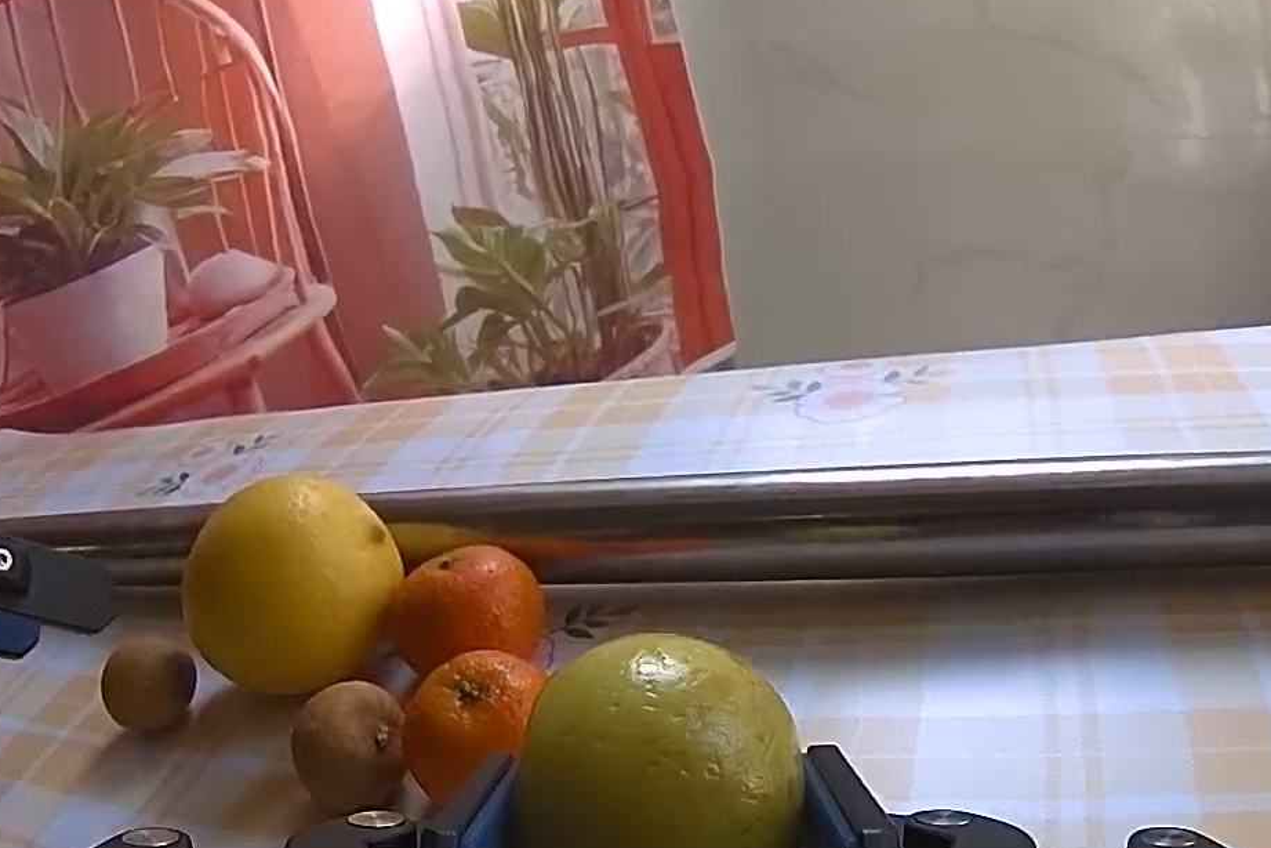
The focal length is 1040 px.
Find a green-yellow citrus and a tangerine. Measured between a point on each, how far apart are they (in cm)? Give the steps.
Green-yellow citrus: pixel (658, 793), depth ≈ 11.8 cm
Tangerine: pixel (472, 718), depth ≈ 20.1 cm
Difference in the image plane ≈ 3.8 cm
Depth difference = 20.1 - 11.8 = 8.3 cm
Distance = sqrt(difference in the image plane^2 + depth difference^2) = sqrt(3.8^2 + 8.3^2) = 9.1 cm
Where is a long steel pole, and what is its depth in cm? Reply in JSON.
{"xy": [984, 506], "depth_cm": 23.3}
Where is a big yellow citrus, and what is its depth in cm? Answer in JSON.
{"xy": [289, 580], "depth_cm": 23.9}
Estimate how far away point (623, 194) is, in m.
1.085
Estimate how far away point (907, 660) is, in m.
0.228
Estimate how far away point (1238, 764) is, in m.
0.175
